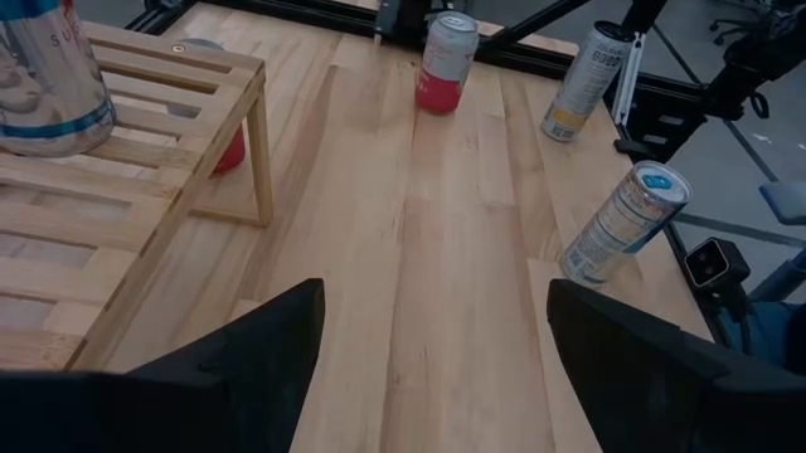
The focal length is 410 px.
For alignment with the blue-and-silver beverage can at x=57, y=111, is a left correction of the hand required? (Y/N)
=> Y.
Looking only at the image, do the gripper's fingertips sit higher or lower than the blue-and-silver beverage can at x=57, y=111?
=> Lower.
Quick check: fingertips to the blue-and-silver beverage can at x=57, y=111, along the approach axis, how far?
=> 10.0cm.
